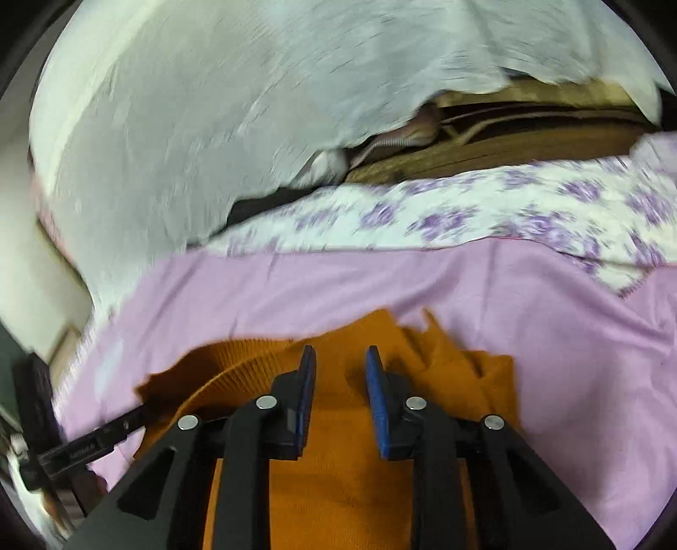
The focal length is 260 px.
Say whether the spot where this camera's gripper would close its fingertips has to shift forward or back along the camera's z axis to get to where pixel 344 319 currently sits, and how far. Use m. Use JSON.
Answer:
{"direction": "forward", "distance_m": 0.081}

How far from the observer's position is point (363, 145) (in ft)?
1.249

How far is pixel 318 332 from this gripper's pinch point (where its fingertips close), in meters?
0.088

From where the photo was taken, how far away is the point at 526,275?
0.490ft

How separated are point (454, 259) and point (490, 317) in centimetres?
5.2

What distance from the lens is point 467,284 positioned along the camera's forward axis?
174mm

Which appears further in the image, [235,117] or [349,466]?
[235,117]

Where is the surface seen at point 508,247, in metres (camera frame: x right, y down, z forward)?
(0.124, -0.029, 0.161)

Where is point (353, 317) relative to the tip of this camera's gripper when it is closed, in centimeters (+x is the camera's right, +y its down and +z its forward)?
(0.9, -1.3, 7.8)

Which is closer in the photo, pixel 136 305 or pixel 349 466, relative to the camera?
pixel 349 466

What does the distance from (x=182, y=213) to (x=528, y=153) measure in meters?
0.730

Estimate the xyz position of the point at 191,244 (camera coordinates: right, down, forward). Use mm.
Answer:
(-399, -114, 611)

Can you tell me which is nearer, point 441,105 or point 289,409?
point 289,409

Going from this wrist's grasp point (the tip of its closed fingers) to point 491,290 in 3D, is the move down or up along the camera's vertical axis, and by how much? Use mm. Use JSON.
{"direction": "up", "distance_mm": 34}

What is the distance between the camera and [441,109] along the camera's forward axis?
1.032 ft

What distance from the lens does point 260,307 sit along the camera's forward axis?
27.2cm

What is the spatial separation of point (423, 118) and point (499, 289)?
0.322 m

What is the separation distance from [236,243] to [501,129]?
1.565 feet

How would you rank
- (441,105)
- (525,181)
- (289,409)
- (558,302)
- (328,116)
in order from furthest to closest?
(328,116), (441,105), (525,181), (558,302), (289,409)

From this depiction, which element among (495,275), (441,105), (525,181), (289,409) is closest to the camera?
(289,409)

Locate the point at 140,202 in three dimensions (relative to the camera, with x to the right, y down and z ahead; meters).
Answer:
(-0.537, -0.226, 0.518)

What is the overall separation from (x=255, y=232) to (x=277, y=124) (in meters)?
0.195

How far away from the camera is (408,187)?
28.6 centimetres

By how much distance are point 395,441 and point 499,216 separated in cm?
19.9

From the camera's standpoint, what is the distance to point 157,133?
0.392 meters

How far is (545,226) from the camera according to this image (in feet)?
0.511

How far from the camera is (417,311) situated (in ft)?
0.606
